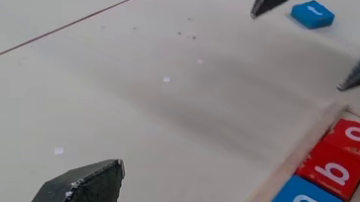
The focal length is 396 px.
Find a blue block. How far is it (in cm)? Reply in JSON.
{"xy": [313, 15], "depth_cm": 35.1}
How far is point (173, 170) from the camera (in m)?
0.21
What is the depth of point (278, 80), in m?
0.28
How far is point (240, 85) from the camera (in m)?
0.27
